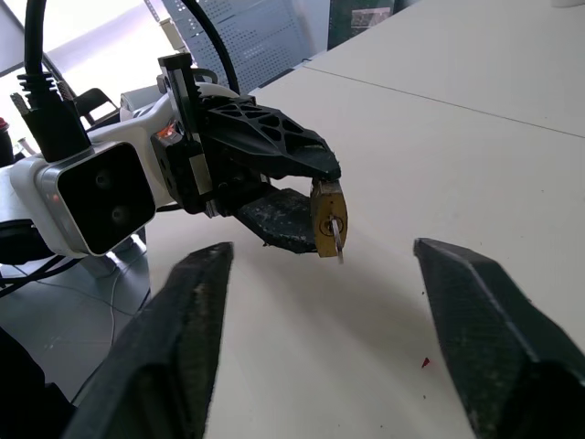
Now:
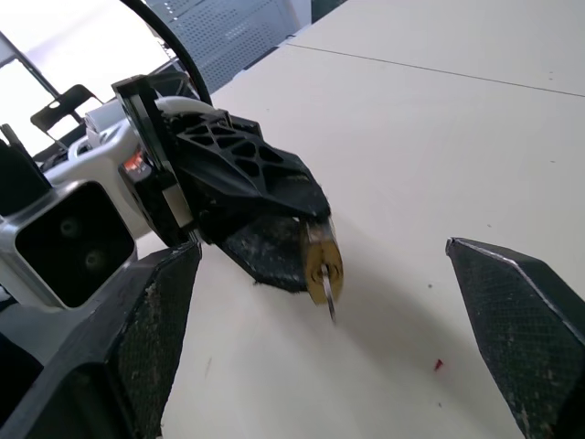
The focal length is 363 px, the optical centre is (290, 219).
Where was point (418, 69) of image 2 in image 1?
[425, 98]
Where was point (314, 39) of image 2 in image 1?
[329, 64]
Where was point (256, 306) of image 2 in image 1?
[256, 303]
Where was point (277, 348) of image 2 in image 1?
[273, 342]
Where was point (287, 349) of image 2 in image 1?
[283, 343]
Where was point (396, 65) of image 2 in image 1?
[405, 93]
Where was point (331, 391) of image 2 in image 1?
[322, 383]
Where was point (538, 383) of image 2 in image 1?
on the gripper
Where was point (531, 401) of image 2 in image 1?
on the gripper
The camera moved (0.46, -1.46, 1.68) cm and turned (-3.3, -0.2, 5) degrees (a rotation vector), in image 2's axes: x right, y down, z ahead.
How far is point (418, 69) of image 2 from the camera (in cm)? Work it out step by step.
Match in image 1: (425, 98)
Lens distortion: small
Without the rotation = (425, 98) rotated by (3.3, 0.2, -5) degrees = (417, 62)
Disparity in y = 62 - 69 = -7 px, too small to triangulate
Depth ≈ 41.8 cm
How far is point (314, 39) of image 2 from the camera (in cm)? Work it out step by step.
Match in image 1: (329, 64)
Lens distortion: small
Without the rotation = (329, 64) rotated by (3.3, 0.2, -5) degrees = (316, 36)
Disparity in y = 36 - 39 = -3 px, too small to triangulate
Depth ≈ 66.8 cm
